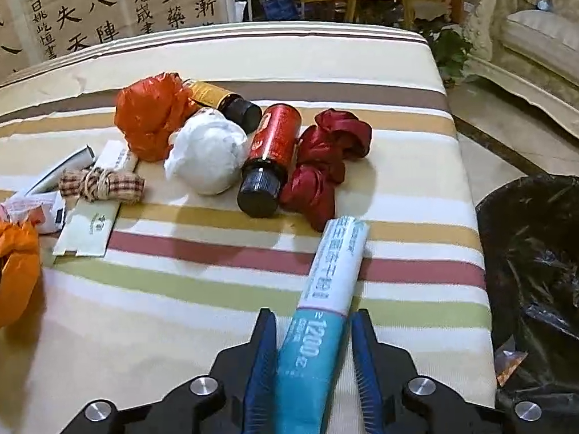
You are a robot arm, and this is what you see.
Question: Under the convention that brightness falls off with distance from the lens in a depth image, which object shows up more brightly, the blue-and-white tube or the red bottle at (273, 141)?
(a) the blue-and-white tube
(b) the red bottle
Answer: (a)

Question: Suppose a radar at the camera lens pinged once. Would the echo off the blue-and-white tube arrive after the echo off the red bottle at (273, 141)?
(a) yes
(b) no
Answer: (b)

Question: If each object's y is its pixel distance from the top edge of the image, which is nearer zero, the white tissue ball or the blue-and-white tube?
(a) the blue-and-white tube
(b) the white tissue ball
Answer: (b)

